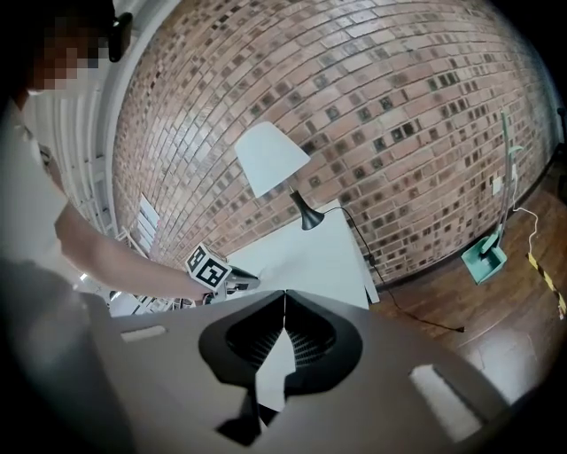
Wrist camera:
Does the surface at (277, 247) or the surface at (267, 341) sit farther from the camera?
the surface at (277, 247)
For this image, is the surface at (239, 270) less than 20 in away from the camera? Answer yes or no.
yes
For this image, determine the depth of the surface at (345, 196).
21 in
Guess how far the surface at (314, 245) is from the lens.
15 in
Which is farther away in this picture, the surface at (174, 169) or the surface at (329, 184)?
the surface at (174, 169)
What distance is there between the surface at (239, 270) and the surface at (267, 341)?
13 in
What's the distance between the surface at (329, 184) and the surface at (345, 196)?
3 in
